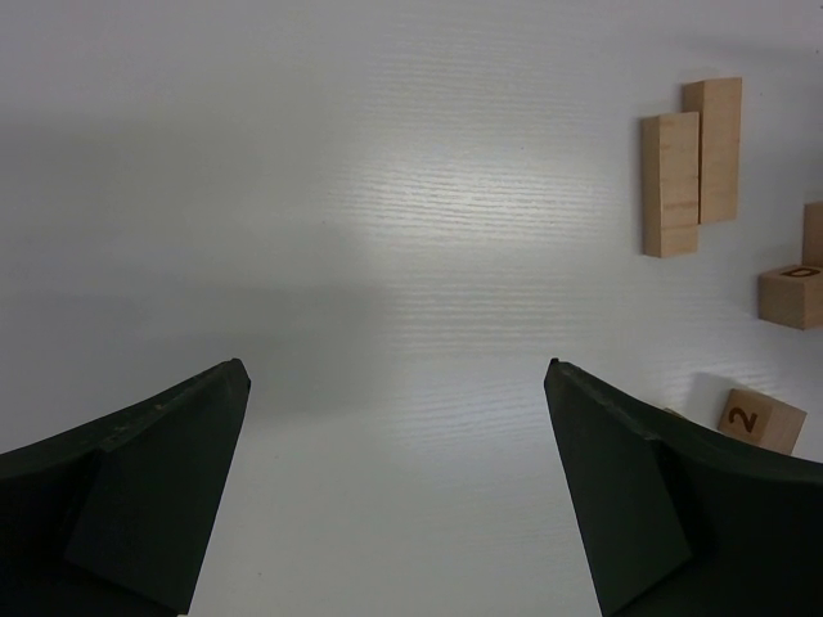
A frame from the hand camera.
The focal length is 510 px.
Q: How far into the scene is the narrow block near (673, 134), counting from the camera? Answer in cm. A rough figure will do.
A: I'd estimate 26 cm.
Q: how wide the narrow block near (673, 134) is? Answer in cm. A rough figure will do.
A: The narrow block near (673, 134): about 3 cm.
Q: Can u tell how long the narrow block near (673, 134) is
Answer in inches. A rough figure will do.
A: I'd say 3 in.
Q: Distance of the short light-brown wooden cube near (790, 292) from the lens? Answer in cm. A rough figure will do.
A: 30 cm or so.
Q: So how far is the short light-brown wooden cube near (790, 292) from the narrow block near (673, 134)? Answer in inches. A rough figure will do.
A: ~5 in
